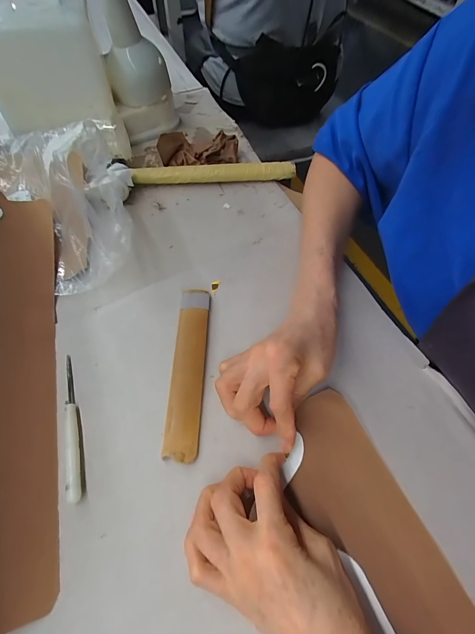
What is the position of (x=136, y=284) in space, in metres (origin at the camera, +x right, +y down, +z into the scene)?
(-0.115, -0.036, 0.363)

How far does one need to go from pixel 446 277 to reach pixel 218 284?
0.218 meters

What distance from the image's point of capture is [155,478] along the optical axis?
27.8 cm

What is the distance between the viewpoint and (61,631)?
8.51 inches

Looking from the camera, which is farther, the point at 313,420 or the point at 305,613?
the point at 313,420

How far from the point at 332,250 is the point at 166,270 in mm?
186

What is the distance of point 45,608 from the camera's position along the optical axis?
22.3cm

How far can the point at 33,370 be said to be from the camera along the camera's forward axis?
1.038 ft

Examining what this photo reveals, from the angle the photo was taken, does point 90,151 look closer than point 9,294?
No

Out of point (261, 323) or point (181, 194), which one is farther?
point (181, 194)

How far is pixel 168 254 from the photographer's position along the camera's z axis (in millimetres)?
399

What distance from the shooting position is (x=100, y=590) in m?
0.230

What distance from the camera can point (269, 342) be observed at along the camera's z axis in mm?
263

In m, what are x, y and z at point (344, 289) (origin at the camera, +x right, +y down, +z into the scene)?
(0.119, -0.030, 0.356)

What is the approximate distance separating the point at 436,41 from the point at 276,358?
248mm

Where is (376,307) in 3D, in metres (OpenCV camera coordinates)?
(0.152, -0.010, 0.349)

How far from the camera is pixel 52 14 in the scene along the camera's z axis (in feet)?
1.405

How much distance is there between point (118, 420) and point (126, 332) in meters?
0.092

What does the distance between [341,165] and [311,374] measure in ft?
0.728

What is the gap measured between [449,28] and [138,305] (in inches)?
13.27

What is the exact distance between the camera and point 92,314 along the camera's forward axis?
1.147 ft

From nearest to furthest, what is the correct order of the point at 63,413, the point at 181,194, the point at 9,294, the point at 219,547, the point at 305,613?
the point at 305,613, the point at 219,547, the point at 63,413, the point at 9,294, the point at 181,194

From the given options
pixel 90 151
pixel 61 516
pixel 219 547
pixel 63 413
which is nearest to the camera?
pixel 219 547
